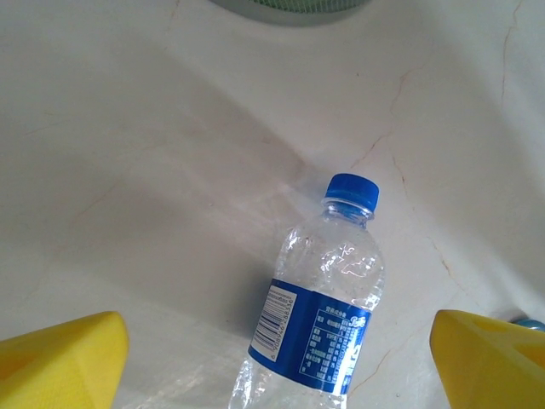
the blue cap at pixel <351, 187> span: 3 centimeters
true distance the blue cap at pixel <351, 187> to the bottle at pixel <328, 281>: 6 centimeters
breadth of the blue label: 5 centimeters
